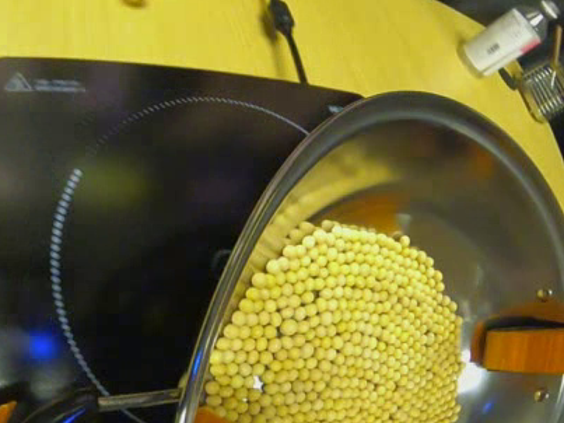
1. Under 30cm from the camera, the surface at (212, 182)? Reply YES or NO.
YES
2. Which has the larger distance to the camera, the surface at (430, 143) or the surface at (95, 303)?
The surface at (430, 143)
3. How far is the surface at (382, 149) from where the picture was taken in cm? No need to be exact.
19cm
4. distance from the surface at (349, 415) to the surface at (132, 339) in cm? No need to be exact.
11cm
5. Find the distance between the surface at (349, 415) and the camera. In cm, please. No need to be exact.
19cm
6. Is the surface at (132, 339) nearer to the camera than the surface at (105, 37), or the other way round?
The surface at (132, 339)
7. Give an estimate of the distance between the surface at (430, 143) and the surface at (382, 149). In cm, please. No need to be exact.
3cm
